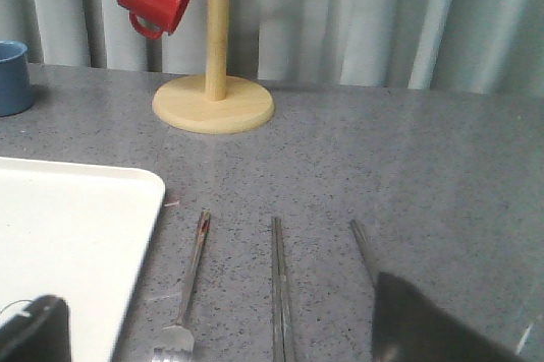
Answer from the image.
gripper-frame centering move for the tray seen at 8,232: 171 millimetres to the left and 103 millimetres down
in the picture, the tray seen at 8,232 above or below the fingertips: above
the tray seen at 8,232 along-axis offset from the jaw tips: 270 millimetres
